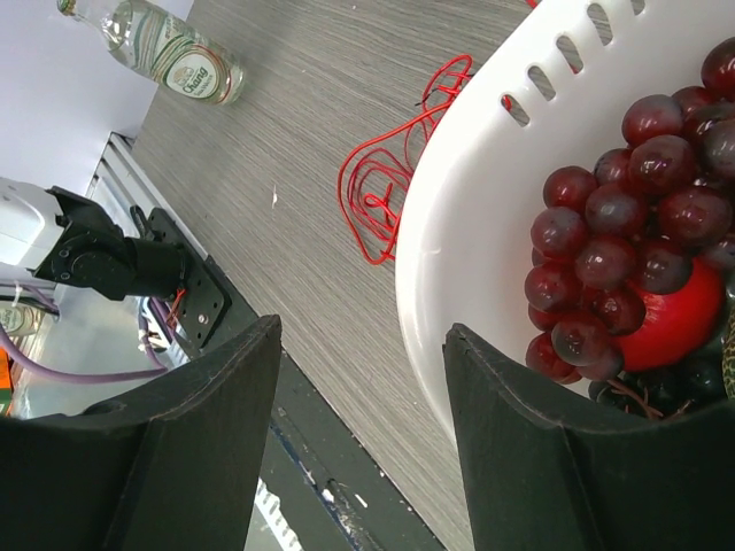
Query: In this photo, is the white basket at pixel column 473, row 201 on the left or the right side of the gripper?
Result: right
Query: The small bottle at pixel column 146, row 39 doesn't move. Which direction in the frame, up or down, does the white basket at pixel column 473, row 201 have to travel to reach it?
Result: up
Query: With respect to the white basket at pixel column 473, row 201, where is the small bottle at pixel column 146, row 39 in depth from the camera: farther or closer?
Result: farther
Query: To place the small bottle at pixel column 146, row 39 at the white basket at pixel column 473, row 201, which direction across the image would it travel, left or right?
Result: right
